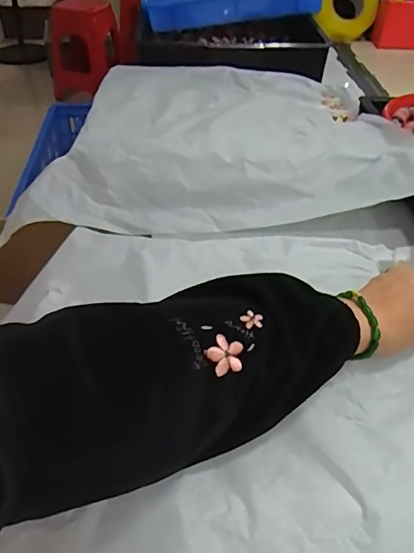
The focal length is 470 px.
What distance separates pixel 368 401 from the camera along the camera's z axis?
360 millimetres

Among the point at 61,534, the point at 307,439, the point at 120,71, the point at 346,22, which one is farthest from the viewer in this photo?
the point at 346,22

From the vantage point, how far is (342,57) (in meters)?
1.067

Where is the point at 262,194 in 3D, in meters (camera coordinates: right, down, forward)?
(0.069, -0.101, 0.576)

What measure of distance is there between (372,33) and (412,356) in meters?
1.045

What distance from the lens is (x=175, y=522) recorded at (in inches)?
11.65

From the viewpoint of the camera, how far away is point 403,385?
0.378 m

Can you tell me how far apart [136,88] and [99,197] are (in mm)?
248

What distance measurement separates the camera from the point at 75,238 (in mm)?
505

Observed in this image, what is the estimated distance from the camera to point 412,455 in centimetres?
32.7

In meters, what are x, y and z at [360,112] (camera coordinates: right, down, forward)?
(0.232, -0.249, 0.703)

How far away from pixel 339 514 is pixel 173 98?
0.588 meters

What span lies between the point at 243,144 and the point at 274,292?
30.2cm

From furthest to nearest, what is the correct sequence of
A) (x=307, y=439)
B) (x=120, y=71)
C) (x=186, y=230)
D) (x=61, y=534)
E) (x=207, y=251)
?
(x=120, y=71) > (x=186, y=230) > (x=207, y=251) > (x=307, y=439) > (x=61, y=534)

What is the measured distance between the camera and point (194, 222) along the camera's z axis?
0.570 m

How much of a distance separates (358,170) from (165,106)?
0.285 meters

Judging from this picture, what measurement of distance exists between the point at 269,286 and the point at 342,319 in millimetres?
56

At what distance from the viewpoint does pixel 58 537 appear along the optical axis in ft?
0.948

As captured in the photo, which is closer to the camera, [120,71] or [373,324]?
[373,324]

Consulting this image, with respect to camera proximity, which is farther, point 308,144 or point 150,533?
point 308,144

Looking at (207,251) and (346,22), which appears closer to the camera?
(207,251)

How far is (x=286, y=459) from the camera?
329 millimetres

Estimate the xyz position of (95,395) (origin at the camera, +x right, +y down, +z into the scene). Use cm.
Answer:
(-5.7, 6.0, 24.1)
